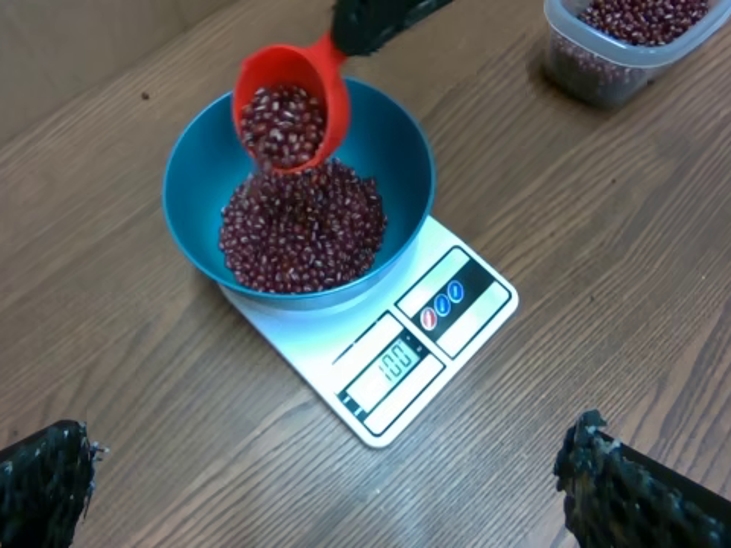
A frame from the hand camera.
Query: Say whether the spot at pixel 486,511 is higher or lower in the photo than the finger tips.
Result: Lower
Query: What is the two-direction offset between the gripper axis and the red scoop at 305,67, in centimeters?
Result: Left 1.3 cm, up 5.7 cm
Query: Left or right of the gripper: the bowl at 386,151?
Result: Right
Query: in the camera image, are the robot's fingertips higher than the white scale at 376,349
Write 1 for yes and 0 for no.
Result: 0
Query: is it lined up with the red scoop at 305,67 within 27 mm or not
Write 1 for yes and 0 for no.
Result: 0
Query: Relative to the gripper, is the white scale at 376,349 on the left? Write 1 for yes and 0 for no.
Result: 0
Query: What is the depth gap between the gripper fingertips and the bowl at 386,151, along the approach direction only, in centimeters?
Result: 28.3 cm
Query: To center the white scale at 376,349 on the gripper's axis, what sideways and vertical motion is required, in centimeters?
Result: Right 3.0 cm, down 12.1 cm
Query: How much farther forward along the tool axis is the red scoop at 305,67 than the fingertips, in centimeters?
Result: 19.0 cm
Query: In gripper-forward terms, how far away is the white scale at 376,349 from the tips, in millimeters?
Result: 209 mm
